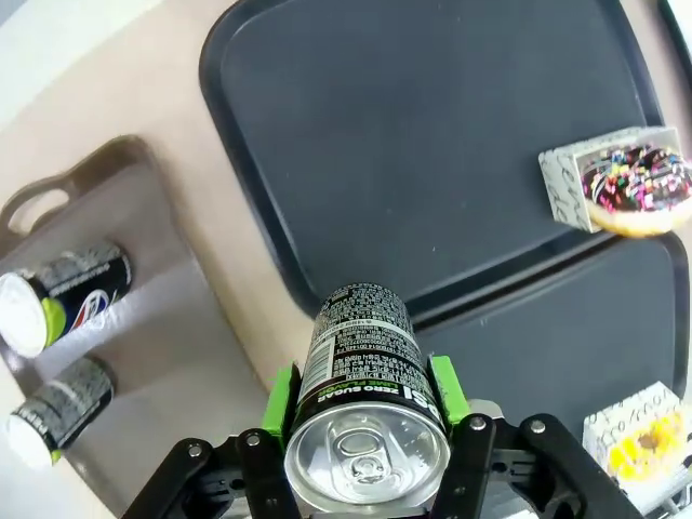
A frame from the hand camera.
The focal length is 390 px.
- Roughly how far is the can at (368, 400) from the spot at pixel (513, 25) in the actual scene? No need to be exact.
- 28 centimetres
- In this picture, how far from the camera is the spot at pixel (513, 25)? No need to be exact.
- 24 centimetres
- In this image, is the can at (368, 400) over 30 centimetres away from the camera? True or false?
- False
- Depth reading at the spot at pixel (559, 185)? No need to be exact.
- 25 centimetres
